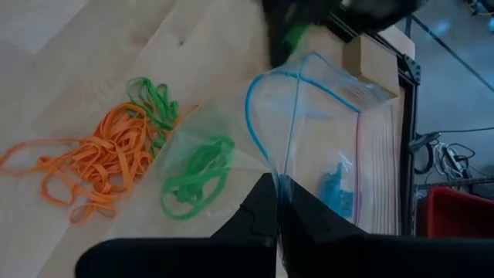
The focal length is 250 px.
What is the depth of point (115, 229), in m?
0.269
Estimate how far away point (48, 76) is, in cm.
28.2
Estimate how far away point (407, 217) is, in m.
0.468
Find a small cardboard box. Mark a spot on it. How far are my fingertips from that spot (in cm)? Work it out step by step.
Where the fingertips would meet: at (274, 182), depth ≈ 10.9 cm
Small cardboard box: at (369, 60), depth ≈ 49.1 cm
Forward = object depth - fingertip depth = 49.1 - 10.9 = 38.2 cm
Right of the fingertips ≈ 22.5 cm
Down from the fingertips ≈ -17.4 cm
Total distance = √(forward² + right² + down²) = √(38.2² + 22.5² + (-17.4)²) = 47.6 cm
